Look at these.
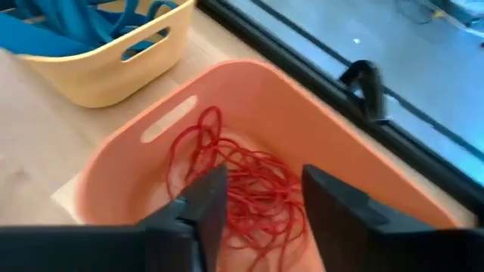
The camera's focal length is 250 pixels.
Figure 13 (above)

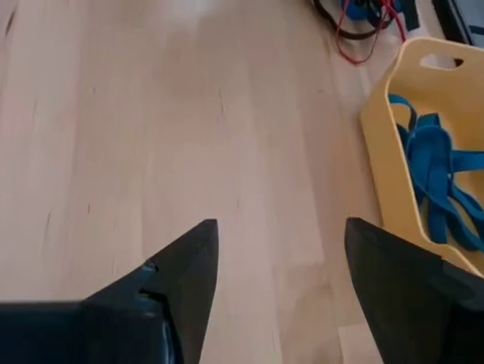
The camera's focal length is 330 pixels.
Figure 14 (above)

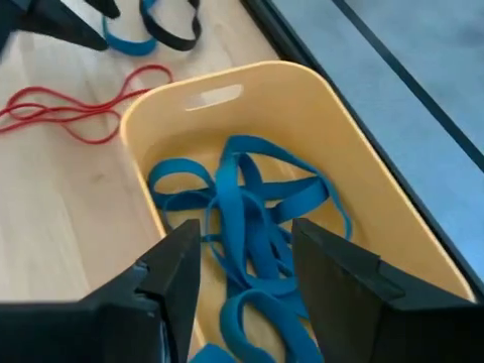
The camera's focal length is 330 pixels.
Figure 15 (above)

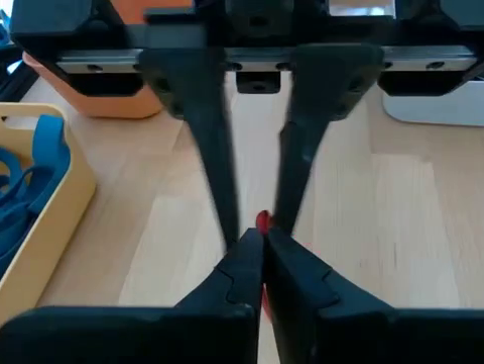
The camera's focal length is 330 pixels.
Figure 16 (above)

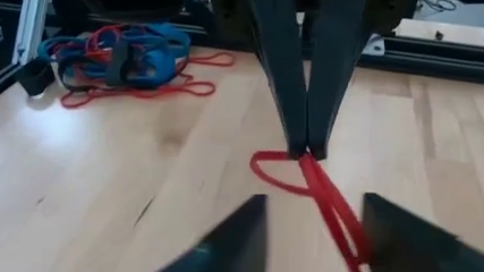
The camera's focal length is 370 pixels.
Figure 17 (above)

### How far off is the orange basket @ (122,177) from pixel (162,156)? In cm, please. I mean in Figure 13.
4 cm

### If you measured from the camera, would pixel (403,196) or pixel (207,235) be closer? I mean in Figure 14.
Pixel (207,235)

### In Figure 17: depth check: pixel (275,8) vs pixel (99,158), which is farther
Pixel (99,158)

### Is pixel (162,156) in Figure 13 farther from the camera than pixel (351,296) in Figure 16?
Yes

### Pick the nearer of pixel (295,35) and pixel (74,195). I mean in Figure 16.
Pixel (295,35)

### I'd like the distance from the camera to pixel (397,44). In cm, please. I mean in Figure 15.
179 cm

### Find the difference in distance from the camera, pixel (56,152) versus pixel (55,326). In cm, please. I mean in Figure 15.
22 cm

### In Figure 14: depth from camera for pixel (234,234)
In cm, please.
25 cm

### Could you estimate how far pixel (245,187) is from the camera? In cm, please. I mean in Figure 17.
33 cm

